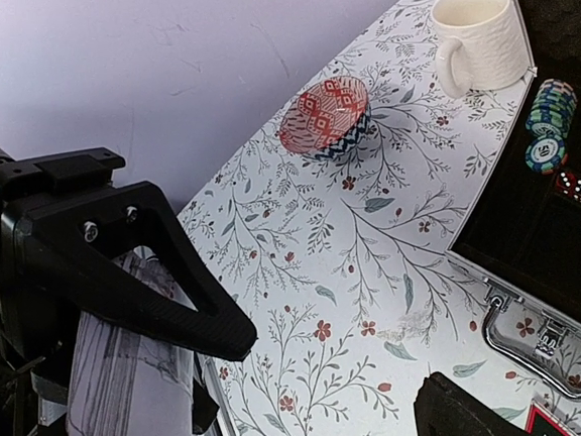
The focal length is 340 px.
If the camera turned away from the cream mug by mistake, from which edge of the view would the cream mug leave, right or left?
right
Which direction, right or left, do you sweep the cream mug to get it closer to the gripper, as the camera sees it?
left
